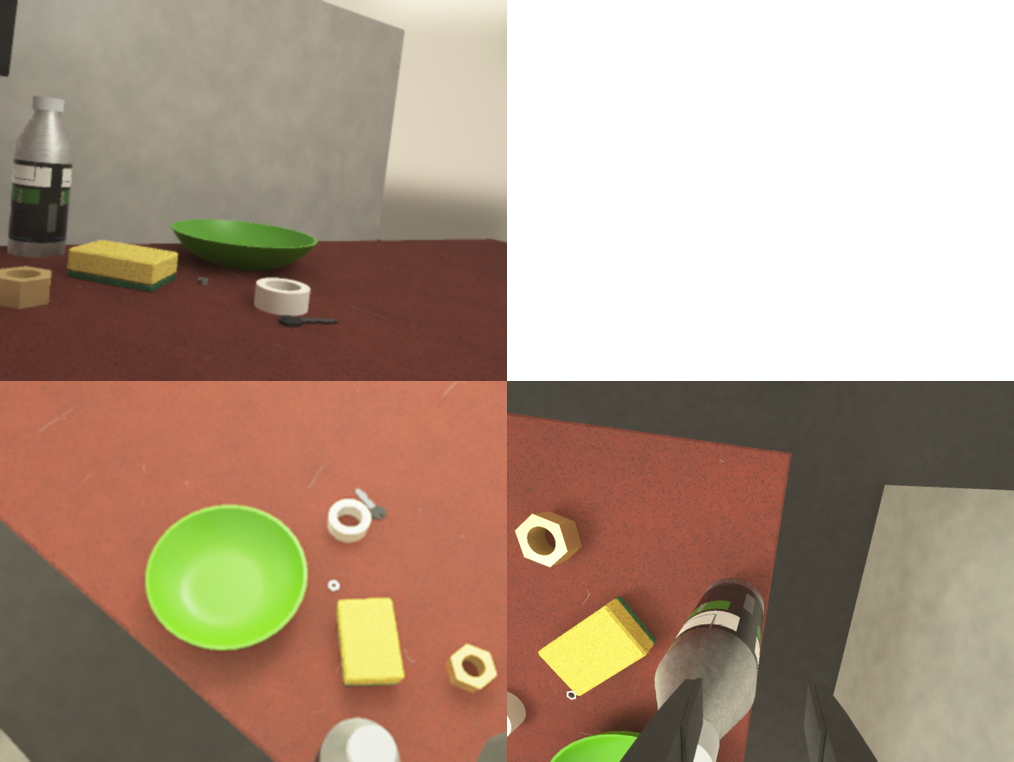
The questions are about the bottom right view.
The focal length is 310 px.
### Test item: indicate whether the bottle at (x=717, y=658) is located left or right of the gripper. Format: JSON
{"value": "left"}

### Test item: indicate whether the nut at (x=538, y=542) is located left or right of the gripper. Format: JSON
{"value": "left"}

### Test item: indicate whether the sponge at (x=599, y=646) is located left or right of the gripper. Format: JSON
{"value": "left"}

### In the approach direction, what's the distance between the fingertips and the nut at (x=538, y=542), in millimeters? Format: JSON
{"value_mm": 179}

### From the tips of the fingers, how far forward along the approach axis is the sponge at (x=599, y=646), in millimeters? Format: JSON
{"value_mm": 160}

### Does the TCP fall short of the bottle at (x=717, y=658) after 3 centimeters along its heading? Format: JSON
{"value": true}

